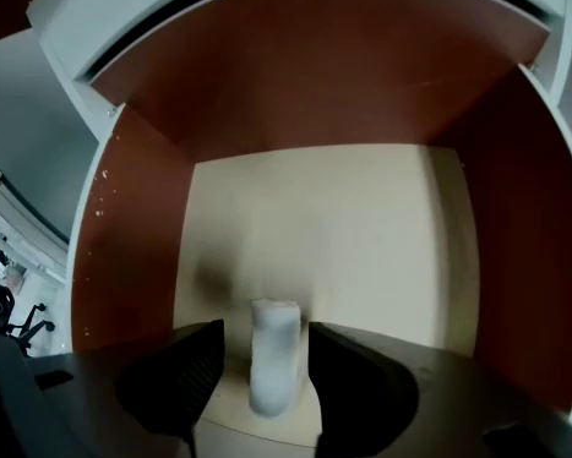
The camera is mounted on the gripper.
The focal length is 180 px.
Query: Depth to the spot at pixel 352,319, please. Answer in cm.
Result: The z-distance from the camera to the spot at pixel 352,319 is 14.5 centimetres.
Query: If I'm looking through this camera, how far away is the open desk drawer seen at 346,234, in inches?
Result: The distance between the lens and the open desk drawer seen at 346,234 is 6.4 inches.
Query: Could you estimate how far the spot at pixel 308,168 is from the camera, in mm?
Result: The spot at pixel 308,168 sits 182 millimetres from the camera.
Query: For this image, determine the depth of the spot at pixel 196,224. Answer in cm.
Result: The distance between the lens and the spot at pixel 196,224 is 18.6 centimetres.
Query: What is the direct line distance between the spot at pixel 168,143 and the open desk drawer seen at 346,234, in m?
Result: The estimated distance from the open desk drawer seen at 346,234 to the spot at pixel 168,143 is 0.200 metres.
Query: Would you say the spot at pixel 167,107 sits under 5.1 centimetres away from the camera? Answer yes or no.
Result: no
